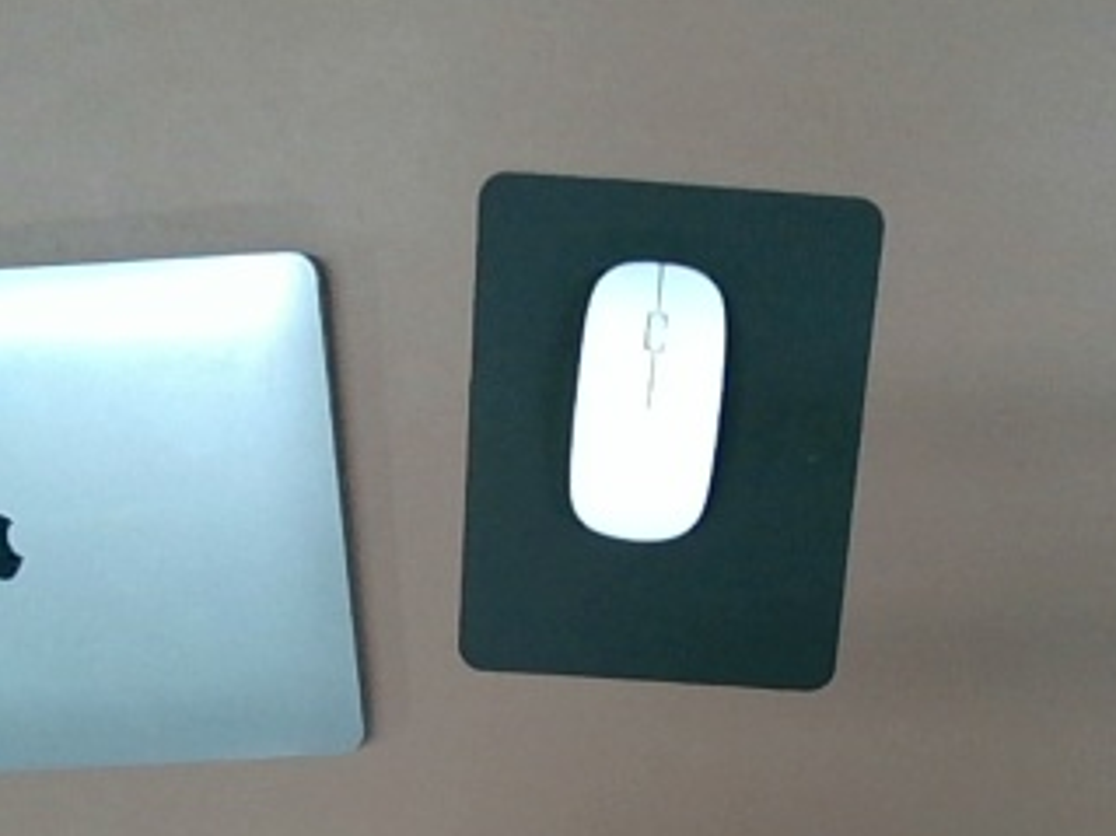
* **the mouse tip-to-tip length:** 0.112 m
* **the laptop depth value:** 0.567 m
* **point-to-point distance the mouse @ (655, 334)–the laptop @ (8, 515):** 0.281 m
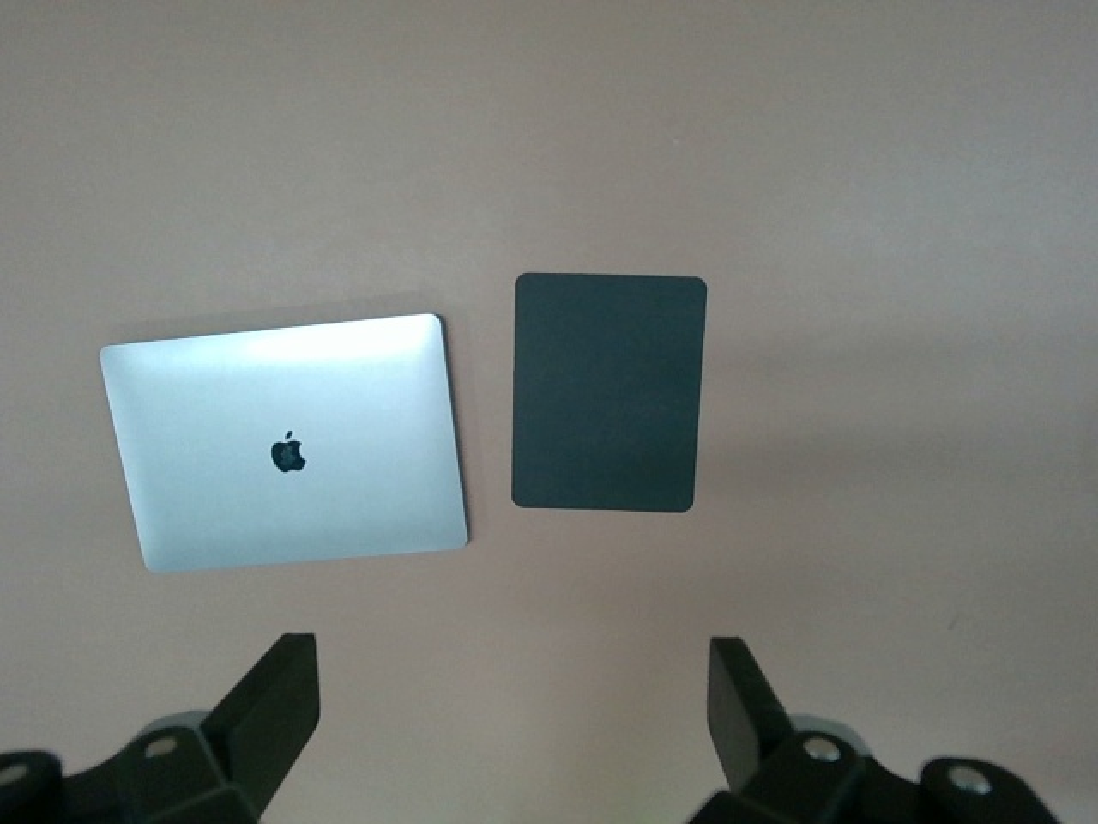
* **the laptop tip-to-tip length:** 0.307 m
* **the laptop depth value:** 0.595 m
